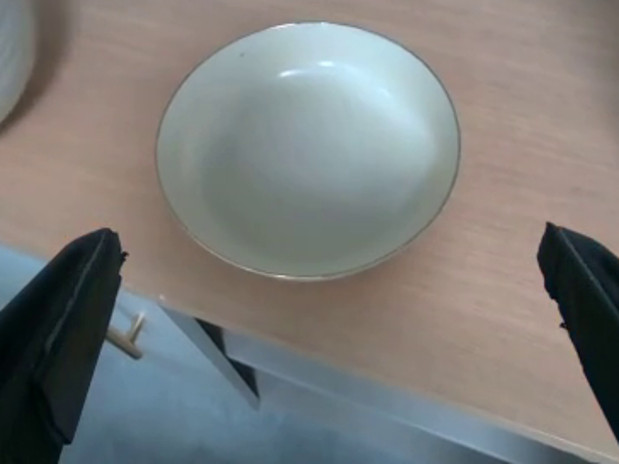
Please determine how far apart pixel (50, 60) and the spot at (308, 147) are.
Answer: roughly 179 mm
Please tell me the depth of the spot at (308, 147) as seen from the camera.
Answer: The spot at (308, 147) sits about 301 mm away.
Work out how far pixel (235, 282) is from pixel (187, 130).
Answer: About 82 mm.
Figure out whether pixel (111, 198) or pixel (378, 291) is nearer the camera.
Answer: pixel (378, 291)
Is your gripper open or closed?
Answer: Your gripper is open.
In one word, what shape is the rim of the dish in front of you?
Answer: Round
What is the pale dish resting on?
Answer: The pale dish is on a light brown, wood-look countertop.
